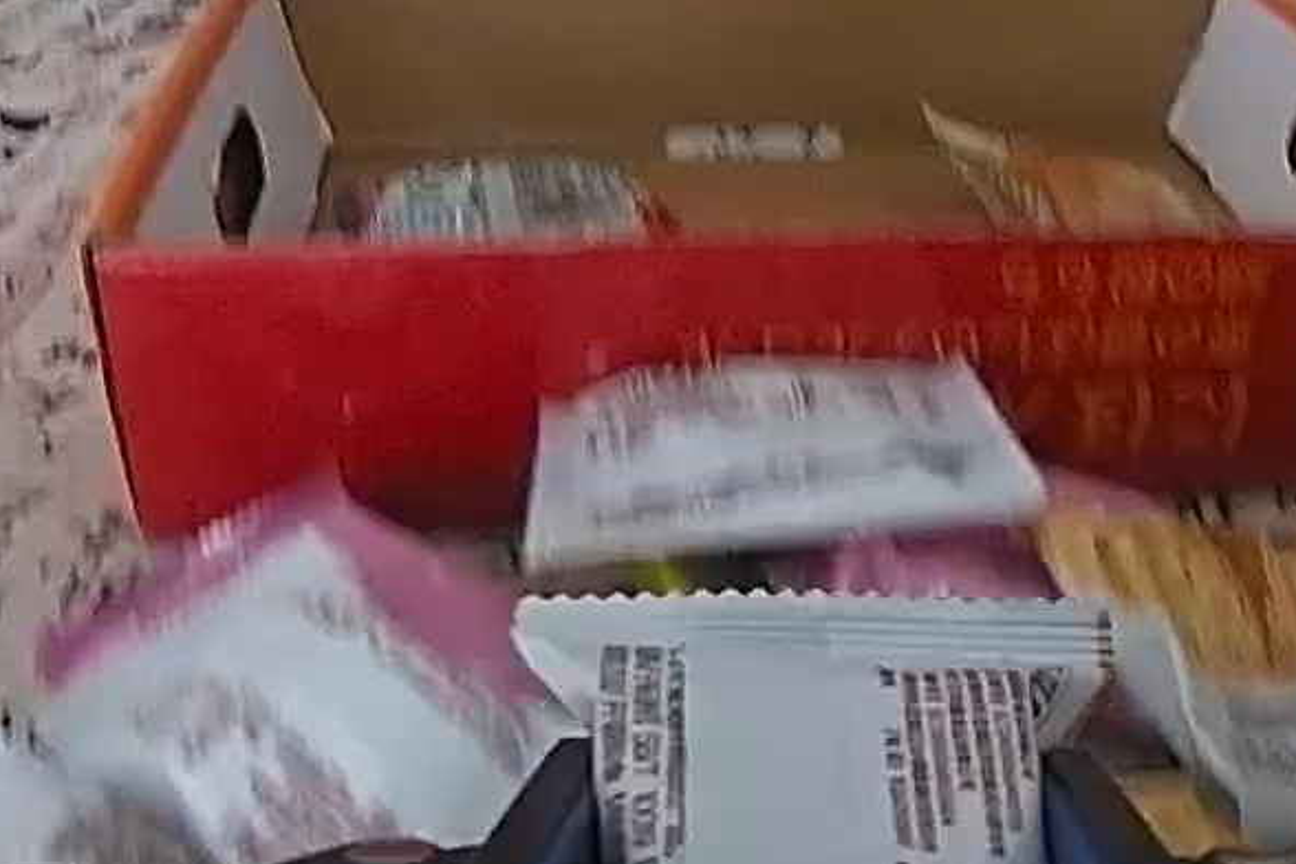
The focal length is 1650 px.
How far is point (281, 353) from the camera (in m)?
0.306
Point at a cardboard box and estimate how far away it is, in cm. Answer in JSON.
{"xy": [267, 351], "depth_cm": 30.5}
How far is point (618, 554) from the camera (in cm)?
26.9
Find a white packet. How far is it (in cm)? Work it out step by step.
Location: (757, 450)
Endpoints: (534, 478), (1007, 428)
Size in pixels = √((1007 - 534)² + (478 - 428)²) = 476 px
Actual size ≈ 8.4 cm
Distance from the camera = focal length × actual size / size in pixels = 1650 × 8.4 / 476 = 29.1 cm
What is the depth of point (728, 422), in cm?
29.8
